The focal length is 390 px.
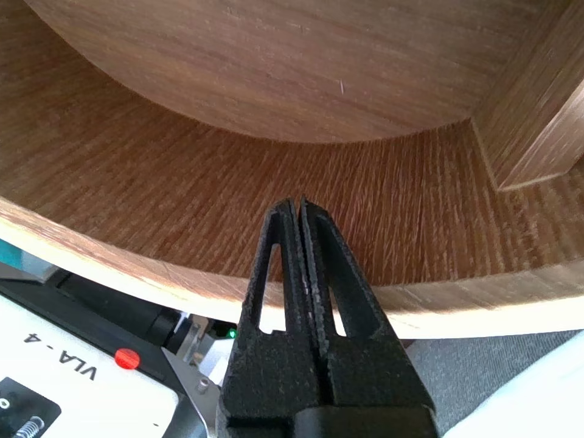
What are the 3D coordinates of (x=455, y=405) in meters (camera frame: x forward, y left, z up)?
(0.586, -0.236, -0.270)

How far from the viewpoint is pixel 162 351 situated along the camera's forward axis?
1.187 ft

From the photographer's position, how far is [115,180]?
17.5 centimetres

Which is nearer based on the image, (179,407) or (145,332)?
(179,407)

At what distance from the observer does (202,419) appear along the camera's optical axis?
12.15 inches

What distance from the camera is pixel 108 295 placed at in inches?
15.57

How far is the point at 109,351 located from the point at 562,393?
1.518 feet

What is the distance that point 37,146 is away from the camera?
171mm

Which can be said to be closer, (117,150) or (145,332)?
(117,150)

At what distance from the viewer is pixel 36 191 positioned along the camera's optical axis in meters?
0.155

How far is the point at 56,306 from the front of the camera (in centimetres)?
33.7

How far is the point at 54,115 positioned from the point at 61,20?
5.5 cm

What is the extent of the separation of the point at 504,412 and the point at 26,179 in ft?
1.851

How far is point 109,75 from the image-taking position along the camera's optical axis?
8.37 inches

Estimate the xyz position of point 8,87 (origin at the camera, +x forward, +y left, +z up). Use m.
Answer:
(0.179, 0.139, 0.065)

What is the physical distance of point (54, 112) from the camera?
18.6 centimetres

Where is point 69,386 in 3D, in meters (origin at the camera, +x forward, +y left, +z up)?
(0.269, 0.162, -0.122)

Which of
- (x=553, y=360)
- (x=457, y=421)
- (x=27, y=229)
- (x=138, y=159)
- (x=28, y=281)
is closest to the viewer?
(x=27, y=229)

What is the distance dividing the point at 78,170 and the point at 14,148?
0.093 feet

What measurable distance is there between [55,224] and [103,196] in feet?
0.082

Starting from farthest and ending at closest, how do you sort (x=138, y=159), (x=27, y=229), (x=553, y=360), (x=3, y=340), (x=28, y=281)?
(x=553, y=360) → (x=28, y=281) → (x=3, y=340) → (x=138, y=159) → (x=27, y=229)

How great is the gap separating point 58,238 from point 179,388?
22.7cm

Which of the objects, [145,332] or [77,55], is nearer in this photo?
[77,55]
